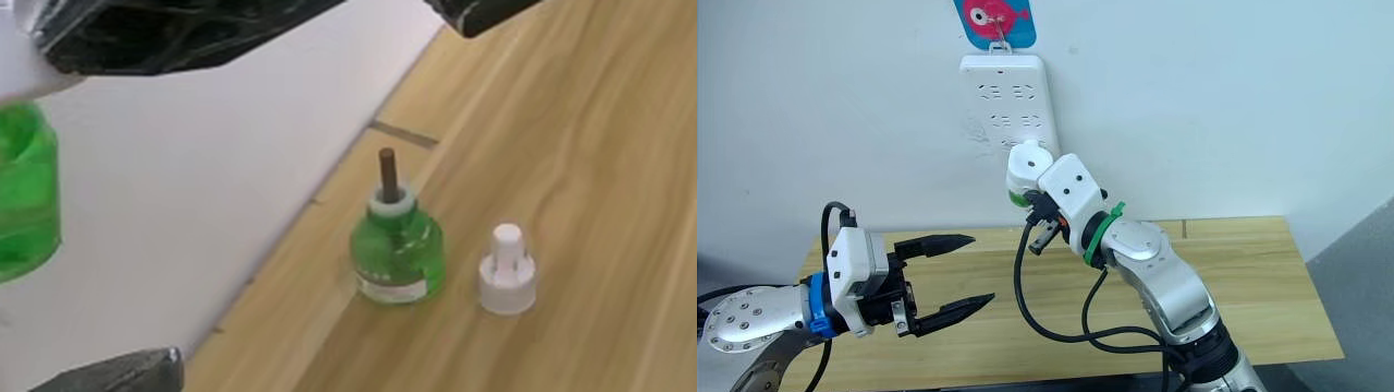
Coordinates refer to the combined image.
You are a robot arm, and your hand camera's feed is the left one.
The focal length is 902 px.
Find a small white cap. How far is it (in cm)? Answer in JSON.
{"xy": [505, 269], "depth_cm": 41.0}
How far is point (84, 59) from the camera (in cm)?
14.7
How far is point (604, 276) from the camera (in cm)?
43.1
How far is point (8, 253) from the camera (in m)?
0.176
